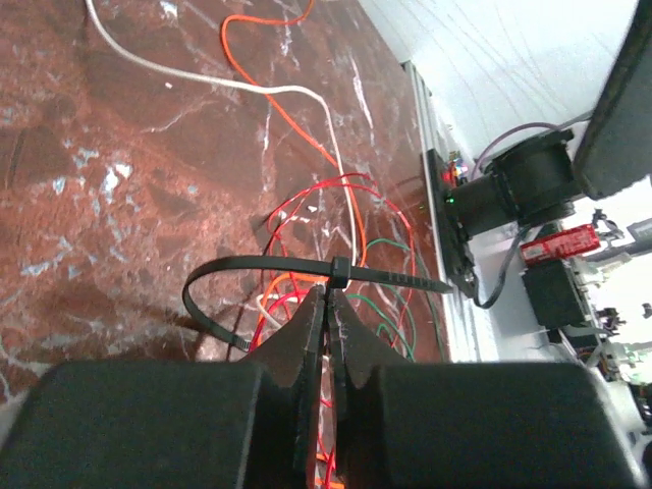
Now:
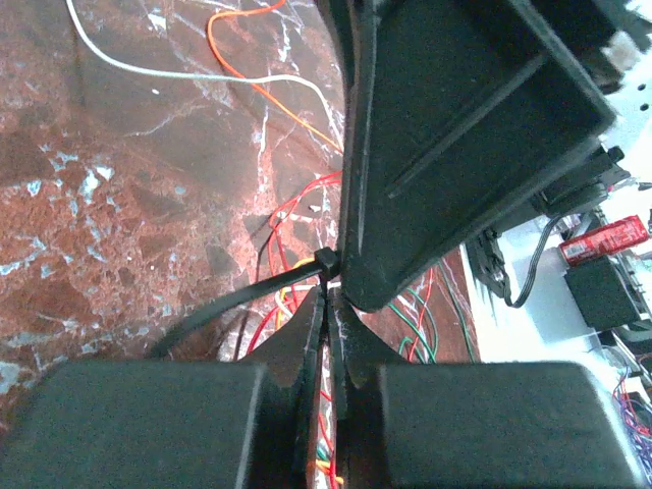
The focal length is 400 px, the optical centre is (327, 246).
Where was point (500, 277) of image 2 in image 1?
[470, 278]
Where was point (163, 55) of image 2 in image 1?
[175, 46]
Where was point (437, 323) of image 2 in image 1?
[415, 322]
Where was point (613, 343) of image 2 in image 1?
[559, 341]
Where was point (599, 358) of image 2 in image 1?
[546, 354]
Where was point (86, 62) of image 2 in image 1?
[102, 52]
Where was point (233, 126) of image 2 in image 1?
[240, 123]
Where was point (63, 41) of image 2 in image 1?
[81, 27]
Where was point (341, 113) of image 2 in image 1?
[337, 111]
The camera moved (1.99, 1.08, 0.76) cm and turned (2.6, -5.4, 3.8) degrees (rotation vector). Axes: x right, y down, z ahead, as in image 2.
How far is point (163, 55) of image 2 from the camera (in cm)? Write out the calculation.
In image 1: (175, 46)
Lens distortion: small
With the camera's turn undone = (175, 46) rotated by (-2.6, 5.4, -3.8) degrees = (208, 83)
Parallax in x = 208 - 163 = 45 px
Pixels from centre = 208 - 327 = -119 px
Depth = (focal length · move right - pixels from centre · move ahead) / parallax = (400 · 1.99 - (-119) · 0.76) / 45 = (796 - (-90.44)) / 45 = 886.44 / 45 = 19.7 cm
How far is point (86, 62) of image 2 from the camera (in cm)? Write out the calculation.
In image 1: (102, 52)
Lens distortion: small
With the camera's turn undone = (102, 52) rotated by (-2.6, 5.4, -3.8) degrees = (142, 95)
Parallax in x = 142 - 86 = 56 px
Pixels from centre = 142 - 327 = -185 px
Depth = (focal length · move right - pixels from centre · move ahead) / parallax = (400 · 1.99 - (-185) · 0.76) / 56 = (796 - (-140.6)) / 56 = 936.6 / 56 = 16.7 cm
